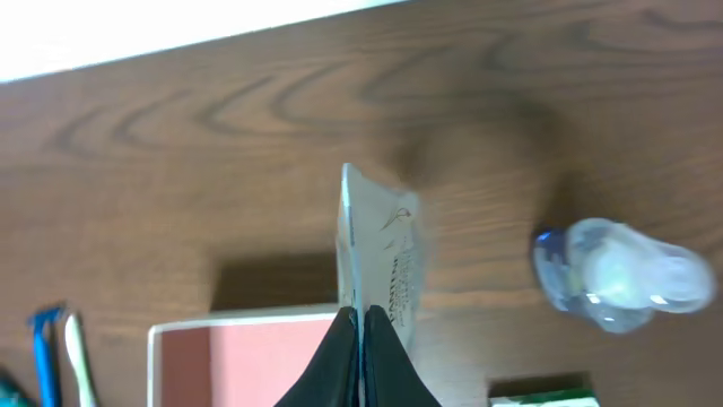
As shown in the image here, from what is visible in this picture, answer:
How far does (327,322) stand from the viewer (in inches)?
14.77

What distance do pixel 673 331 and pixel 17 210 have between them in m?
0.733

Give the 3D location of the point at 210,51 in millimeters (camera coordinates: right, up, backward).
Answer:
(-182, 186, -450)

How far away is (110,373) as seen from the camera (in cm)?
40.3

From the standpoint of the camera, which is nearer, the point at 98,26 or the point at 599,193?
the point at 599,193

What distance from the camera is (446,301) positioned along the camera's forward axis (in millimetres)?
364

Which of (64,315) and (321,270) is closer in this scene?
(321,270)

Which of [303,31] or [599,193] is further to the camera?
[303,31]

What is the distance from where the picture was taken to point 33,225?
0.448 m

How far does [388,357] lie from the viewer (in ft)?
0.214

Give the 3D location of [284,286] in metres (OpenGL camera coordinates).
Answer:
(-0.079, -0.090, -0.390)

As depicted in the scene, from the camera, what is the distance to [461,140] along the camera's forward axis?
0.387m

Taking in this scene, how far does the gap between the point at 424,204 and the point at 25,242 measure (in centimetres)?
48.4

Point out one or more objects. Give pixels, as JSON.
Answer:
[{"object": "tube", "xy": [379, 244]}]

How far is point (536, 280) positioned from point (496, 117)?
17.1 centimetres

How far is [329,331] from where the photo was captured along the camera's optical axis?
76mm

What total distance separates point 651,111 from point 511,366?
0.289 m

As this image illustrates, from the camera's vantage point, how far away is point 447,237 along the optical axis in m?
0.373
